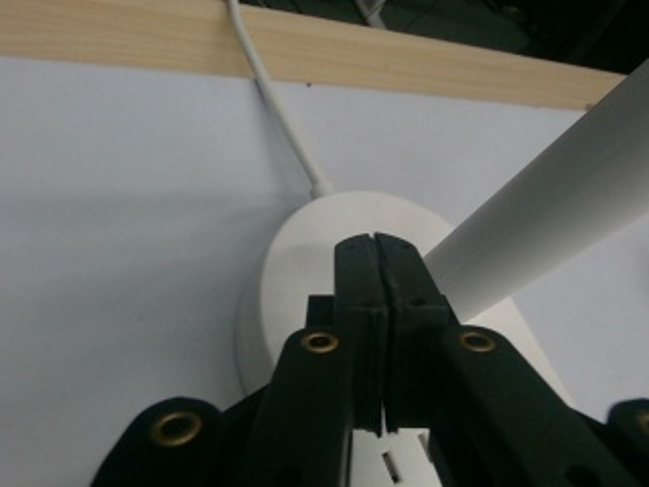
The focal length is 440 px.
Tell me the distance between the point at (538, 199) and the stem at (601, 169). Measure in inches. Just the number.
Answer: 0.5
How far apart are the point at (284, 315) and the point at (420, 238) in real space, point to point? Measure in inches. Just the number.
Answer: 2.5
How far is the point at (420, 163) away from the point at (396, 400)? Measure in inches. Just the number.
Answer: 7.2
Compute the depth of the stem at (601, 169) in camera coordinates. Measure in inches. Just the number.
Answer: 3.1
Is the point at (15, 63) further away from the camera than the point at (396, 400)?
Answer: yes
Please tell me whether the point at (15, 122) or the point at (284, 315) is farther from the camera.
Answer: point at (15, 122)
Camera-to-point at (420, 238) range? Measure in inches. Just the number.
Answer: 6.4
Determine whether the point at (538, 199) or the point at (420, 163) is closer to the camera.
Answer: point at (538, 199)
